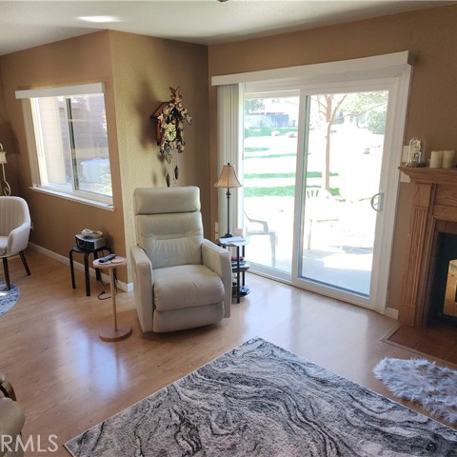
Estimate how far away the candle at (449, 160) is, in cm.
297.0
